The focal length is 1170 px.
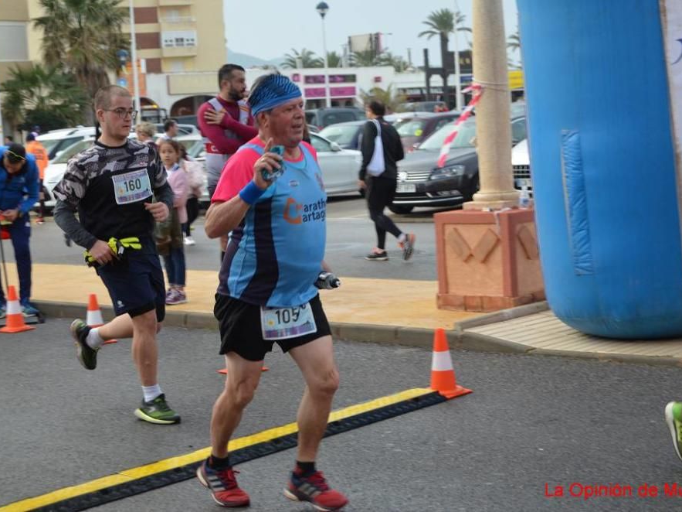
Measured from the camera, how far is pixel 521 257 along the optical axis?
9.35m

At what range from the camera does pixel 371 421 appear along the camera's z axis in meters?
6.45

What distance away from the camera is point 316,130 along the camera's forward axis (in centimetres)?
2869

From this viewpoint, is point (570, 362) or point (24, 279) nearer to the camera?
point (570, 362)

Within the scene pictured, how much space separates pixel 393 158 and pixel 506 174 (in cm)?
461

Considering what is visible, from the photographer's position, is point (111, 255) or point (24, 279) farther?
point (24, 279)

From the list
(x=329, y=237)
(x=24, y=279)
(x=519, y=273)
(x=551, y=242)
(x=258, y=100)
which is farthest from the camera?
(x=329, y=237)

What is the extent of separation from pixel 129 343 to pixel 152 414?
119 inches

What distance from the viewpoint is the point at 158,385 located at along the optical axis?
7.17m

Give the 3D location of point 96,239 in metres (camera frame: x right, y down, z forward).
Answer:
(-1.40, -0.09, 6.72)

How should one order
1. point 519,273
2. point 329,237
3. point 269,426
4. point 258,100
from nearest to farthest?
1. point 258,100
2. point 269,426
3. point 519,273
4. point 329,237

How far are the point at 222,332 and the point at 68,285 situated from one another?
839 cm

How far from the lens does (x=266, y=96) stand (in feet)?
15.9

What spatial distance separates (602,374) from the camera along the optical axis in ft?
23.7

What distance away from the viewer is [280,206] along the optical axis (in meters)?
4.87

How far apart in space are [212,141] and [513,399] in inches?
114

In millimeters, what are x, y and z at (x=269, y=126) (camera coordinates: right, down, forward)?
(-298, -537, 4875)

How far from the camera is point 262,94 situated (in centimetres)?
484

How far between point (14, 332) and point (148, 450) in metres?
4.85

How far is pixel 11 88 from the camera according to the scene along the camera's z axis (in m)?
53.2

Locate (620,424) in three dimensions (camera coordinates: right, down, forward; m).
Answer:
(1.45, 0.87, 6.07)

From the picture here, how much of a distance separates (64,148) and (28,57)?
4068 centimetres

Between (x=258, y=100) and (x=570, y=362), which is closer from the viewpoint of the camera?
(x=258, y=100)
